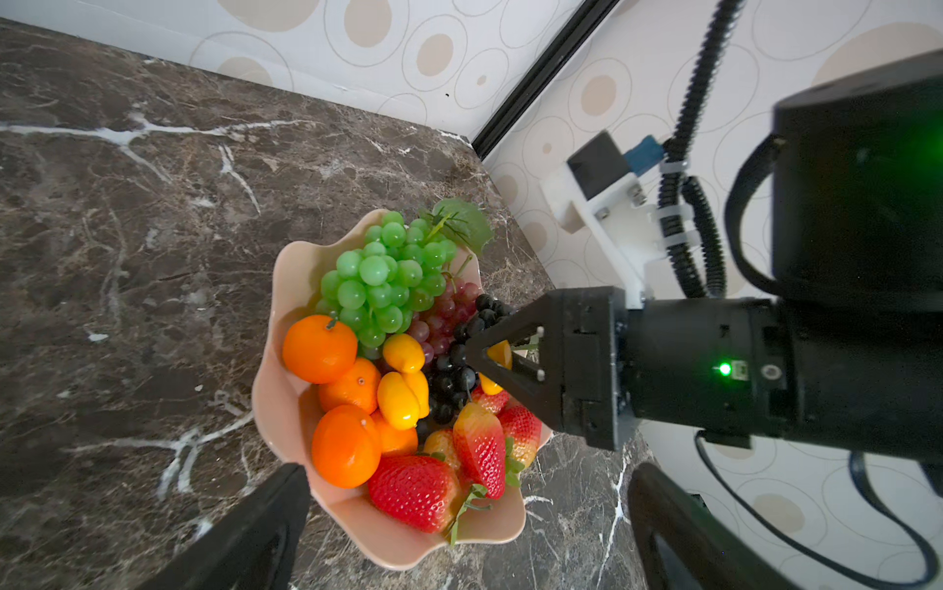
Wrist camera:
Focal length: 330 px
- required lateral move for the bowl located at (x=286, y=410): Left.
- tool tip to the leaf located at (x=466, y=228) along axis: 236 millimetres.
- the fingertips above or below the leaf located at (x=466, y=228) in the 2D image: Below.
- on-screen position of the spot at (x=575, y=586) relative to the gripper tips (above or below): Below.
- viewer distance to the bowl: 186 millimetres.
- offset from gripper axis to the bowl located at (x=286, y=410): 101 millimetres left; 51 millimetres down.
